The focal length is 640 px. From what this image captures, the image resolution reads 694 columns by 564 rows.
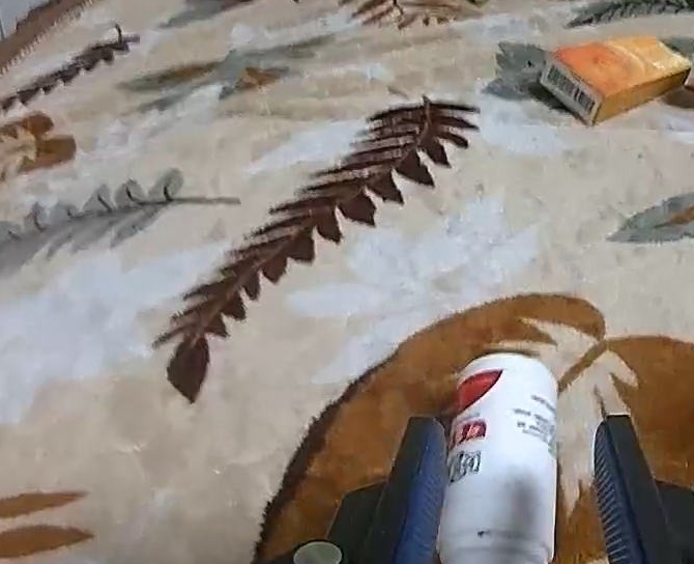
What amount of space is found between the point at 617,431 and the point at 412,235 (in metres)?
0.182

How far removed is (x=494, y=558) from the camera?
126 millimetres

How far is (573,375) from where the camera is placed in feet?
0.679

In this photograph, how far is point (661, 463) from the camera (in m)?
0.173

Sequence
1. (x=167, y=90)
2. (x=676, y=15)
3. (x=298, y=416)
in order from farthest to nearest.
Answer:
(x=676, y=15)
(x=167, y=90)
(x=298, y=416)

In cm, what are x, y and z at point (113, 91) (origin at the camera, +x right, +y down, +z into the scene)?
(-18.3, -13.8, 44.6)

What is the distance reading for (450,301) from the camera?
0.800 ft

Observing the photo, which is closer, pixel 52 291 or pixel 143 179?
pixel 52 291

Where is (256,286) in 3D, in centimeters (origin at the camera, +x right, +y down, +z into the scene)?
(-3.8, 0.2, 26.2)

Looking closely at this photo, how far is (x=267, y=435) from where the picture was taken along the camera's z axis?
203mm

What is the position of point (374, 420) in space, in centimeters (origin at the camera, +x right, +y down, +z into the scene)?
(0.8, 4.4, 20.3)

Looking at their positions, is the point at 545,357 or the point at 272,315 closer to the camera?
the point at 545,357

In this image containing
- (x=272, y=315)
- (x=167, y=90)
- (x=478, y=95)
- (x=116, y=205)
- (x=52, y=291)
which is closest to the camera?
(x=272, y=315)

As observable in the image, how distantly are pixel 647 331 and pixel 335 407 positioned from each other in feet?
0.389

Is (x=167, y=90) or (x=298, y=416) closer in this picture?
(x=298, y=416)

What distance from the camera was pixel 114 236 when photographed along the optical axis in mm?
301

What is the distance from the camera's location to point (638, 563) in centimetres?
7.2

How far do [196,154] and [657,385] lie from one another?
0.267 m

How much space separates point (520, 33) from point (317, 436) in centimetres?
36.6

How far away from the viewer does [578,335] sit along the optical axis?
0.727 feet

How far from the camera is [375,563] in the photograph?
0.083 meters

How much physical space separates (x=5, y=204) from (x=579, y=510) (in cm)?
34.6

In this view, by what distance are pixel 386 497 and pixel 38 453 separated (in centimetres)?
16.5
